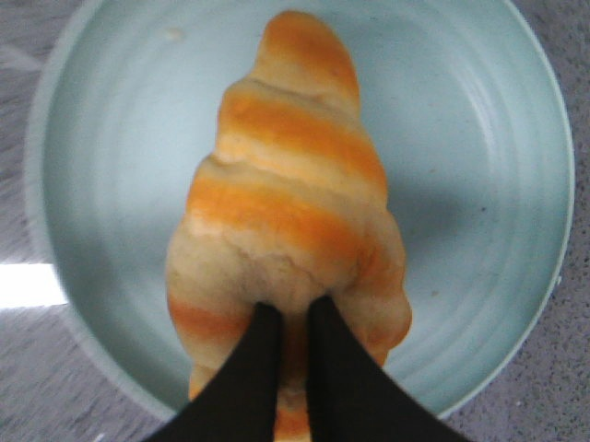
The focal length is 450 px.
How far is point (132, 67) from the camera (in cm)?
16.7
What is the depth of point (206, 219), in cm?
12.0
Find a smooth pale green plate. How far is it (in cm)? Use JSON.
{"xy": [464, 114], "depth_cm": 20.4}
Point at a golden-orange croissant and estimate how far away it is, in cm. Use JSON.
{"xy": [288, 223], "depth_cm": 11.7}
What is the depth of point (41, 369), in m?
0.18
